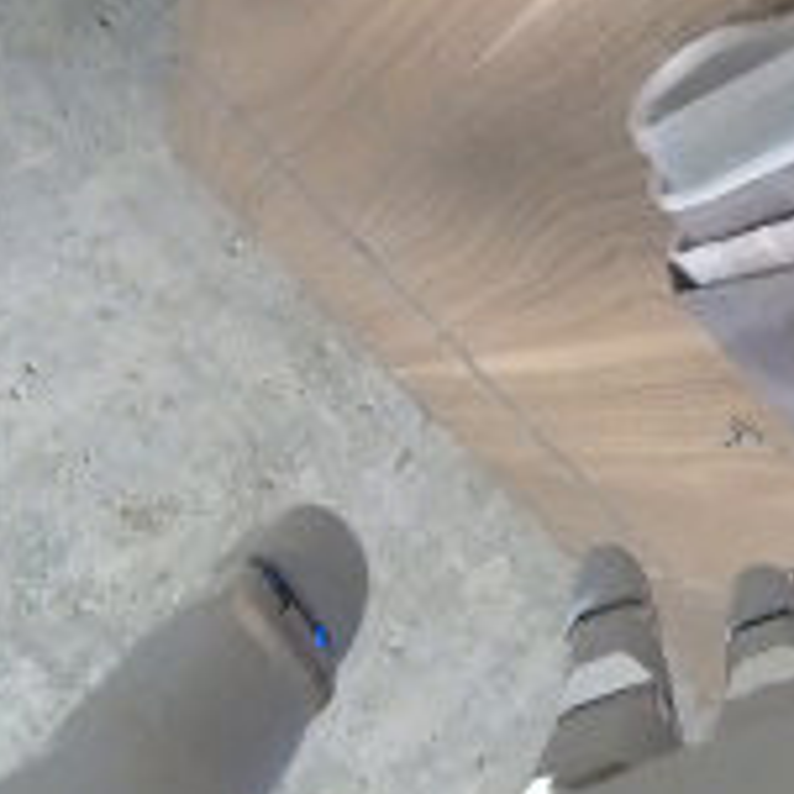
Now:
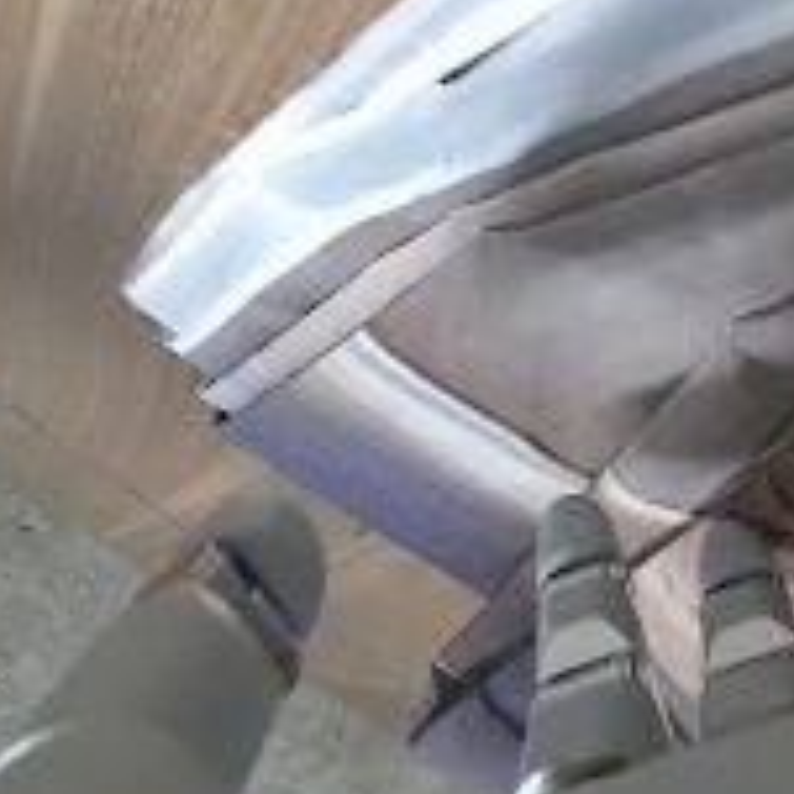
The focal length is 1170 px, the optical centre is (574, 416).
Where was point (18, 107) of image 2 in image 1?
out of view
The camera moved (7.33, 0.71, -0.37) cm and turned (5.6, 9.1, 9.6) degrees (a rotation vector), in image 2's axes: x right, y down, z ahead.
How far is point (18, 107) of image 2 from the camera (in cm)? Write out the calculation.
In image 1: out of view, so can't triangulate
Depth ~ 29.2 cm
